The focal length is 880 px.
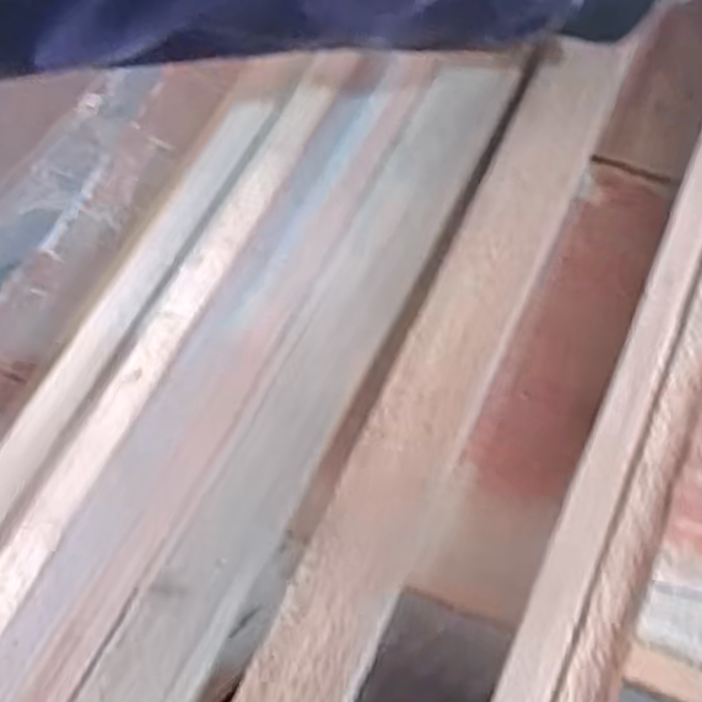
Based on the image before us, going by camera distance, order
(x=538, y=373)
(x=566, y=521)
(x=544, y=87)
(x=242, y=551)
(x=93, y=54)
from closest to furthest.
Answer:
(x=93, y=54), (x=566, y=521), (x=242, y=551), (x=538, y=373), (x=544, y=87)

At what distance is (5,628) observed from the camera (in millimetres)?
386

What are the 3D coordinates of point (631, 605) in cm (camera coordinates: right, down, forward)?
(11.1, 10.1, 33.9)

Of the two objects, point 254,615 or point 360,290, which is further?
point 360,290

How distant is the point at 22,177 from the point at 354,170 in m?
1.235

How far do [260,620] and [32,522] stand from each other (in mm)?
103

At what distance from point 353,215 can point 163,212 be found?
0.313ft

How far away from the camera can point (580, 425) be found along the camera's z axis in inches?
16.06

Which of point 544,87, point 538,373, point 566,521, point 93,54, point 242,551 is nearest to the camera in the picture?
point 93,54

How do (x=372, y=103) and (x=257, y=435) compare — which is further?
(x=372, y=103)

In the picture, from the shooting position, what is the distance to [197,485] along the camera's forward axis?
0.405 meters

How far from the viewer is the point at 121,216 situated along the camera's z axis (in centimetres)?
50.6

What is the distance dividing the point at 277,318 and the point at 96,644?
0.538 ft

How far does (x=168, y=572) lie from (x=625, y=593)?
0.626 feet

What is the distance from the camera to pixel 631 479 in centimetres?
35.9

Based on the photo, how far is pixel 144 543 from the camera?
396 mm

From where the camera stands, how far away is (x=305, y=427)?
415 mm

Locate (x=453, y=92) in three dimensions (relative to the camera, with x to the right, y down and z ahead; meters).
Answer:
(0.058, -0.145, 0.489)

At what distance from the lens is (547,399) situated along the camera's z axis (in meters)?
0.420

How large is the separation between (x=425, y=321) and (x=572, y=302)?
0.264ft

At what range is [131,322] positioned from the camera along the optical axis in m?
0.433

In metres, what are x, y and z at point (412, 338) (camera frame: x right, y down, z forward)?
(0.031, -0.006, 0.426)

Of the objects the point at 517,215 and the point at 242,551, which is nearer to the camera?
the point at 242,551
